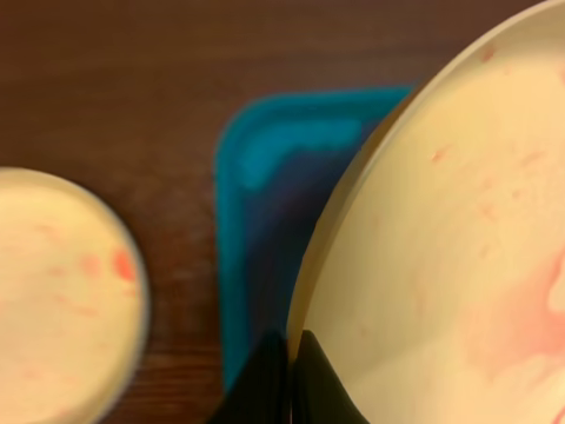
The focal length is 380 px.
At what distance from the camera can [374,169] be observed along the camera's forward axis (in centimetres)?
9.7

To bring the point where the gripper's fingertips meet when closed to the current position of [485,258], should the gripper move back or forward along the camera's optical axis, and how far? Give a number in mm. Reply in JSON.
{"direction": "forward", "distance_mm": 20}

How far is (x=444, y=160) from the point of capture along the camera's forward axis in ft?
0.341

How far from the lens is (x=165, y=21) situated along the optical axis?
287mm

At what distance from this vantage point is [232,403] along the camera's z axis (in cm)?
6.0

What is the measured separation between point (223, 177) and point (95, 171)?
0.094 meters

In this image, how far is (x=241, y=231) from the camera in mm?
266

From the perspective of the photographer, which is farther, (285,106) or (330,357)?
(285,106)

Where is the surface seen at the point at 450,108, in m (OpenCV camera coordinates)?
(0.045, -0.028, 0.102)

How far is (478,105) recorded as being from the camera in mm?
104

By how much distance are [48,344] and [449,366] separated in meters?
0.251

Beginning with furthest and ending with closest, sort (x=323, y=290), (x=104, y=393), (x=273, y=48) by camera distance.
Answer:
(x=273, y=48)
(x=104, y=393)
(x=323, y=290)

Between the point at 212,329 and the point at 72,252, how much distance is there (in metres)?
0.107

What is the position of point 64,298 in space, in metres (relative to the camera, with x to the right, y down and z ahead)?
(-0.146, 0.058, 0.255)

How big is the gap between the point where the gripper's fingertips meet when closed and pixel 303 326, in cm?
0.7

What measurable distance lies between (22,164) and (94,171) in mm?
53

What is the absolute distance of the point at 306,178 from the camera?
10.60 inches

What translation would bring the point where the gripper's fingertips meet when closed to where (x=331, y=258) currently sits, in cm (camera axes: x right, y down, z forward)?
(1.2, -2.2, 0.3)

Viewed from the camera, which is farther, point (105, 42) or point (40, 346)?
point (105, 42)

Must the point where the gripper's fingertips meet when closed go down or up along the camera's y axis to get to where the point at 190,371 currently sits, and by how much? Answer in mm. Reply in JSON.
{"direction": "down", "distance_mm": 74}

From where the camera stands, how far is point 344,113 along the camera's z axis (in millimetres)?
271

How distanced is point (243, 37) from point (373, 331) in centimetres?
24.8

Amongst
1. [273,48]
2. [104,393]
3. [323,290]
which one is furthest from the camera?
[273,48]

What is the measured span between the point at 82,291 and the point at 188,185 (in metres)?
0.099

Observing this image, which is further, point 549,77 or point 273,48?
point 273,48

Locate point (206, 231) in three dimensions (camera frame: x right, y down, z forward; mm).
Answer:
(-53, 14, 269)

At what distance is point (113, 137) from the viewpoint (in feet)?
0.912
